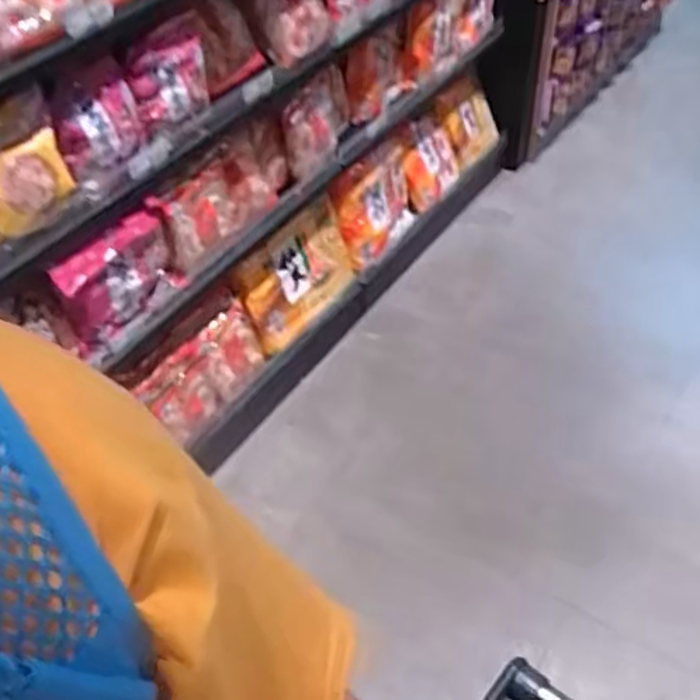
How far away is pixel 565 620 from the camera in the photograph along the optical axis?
169.6 cm

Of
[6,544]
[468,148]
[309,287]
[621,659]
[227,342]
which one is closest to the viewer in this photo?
[6,544]

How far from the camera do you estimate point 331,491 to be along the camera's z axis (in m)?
1.904

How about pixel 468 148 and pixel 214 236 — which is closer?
pixel 214 236

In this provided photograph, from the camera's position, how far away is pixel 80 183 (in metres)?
1.435

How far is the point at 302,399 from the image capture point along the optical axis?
2.030 m

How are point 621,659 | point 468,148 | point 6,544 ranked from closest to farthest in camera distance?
point 6,544 → point 621,659 → point 468,148

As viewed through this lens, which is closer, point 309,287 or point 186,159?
point 186,159

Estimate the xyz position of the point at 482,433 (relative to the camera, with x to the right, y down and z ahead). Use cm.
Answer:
(35.2, 22.2, 214.9)

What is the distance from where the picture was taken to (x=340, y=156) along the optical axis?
2.143 metres

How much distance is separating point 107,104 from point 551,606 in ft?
4.377

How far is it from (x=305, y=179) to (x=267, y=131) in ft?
0.672

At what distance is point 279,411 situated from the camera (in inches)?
79.14

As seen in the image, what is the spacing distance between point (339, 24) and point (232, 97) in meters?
0.361

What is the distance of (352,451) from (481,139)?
4.261 feet

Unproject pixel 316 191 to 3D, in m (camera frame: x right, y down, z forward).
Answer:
(-0.085, -0.404, 2.074)

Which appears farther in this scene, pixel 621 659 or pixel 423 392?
pixel 423 392

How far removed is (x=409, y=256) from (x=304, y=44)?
83.3 centimetres

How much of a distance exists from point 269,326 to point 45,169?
0.828m

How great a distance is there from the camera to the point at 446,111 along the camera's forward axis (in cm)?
256.5

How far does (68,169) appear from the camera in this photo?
140.7 centimetres

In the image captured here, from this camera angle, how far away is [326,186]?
211.7 cm

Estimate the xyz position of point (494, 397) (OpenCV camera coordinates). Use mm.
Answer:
(388, 127, 2184)
